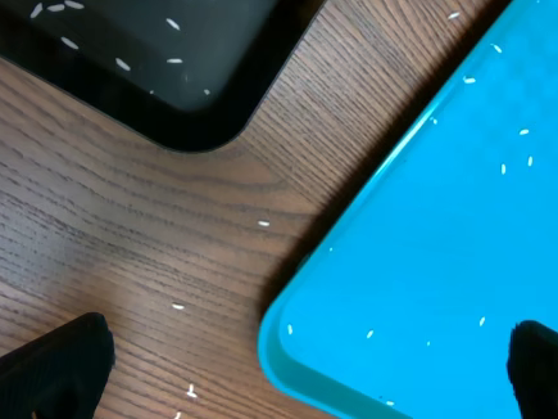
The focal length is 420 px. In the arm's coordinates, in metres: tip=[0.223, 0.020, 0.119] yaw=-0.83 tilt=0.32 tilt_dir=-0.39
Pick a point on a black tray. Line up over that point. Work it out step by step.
Black tray: pixel (195, 118)
Spot straight below the gripper: (237, 178)
Gap right in the image ~ -0.018 m
Gap up in the image ~ 0.032 m
Image right, in the arm's axes = (cos(yaw), sin(yaw)) = (cos(-0.83), sin(-0.83)) = (0.675, -0.738)
Image up, in the arm's axes = (-sin(yaw), cos(yaw)) = (0.738, 0.675)
Move = gap right * image right + gap up * image up = -0.018 * (0.675, -0.738) + 0.032 * (0.738, 0.675) = (0.011, 0.035) m
Goal = tip + move = (0.223, 0.020) + (0.011, 0.035) = (0.234, 0.055) m
Distance to move = sqrt(0.011**2 + 0.035**2) = 0.037 m
Lined up before the move (within 0.02 m)? 0.037 >= 0.02, so no
